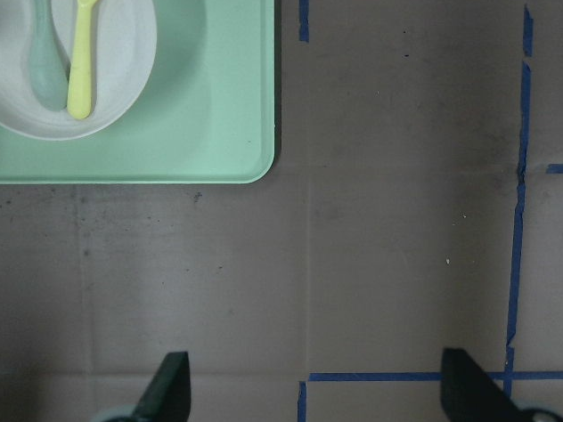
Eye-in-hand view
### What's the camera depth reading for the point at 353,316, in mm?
Roughly 459 millimeters from the viewpoint.

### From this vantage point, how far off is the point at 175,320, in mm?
Depth: 459 millimeters.

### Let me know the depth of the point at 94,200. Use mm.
I'd estimate 445 millimeters.

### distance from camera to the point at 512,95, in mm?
The point at 512,95 sits about 432 millimeters away.

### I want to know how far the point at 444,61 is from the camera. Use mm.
That's 430 millimeters.

